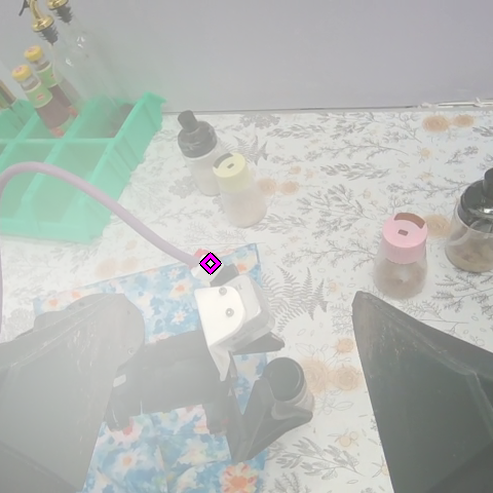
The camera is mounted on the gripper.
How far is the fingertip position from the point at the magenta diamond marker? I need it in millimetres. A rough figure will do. approximately 142 mm
